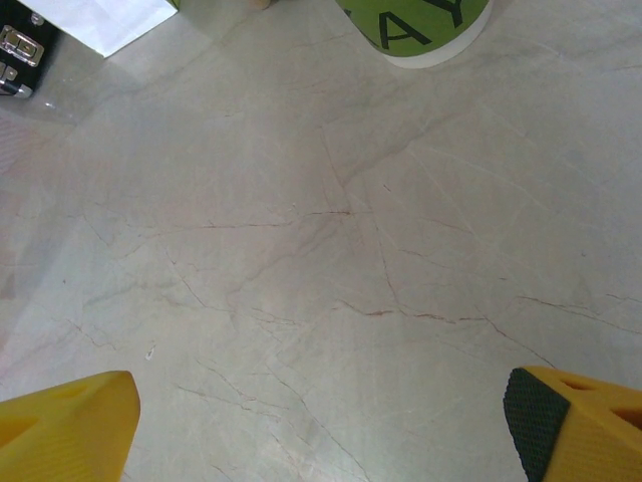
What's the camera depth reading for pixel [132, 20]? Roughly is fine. Close to 35 cm.
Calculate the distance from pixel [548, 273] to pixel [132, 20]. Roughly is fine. I get 39 cm.
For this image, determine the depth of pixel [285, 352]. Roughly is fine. I'd say 20 cm.
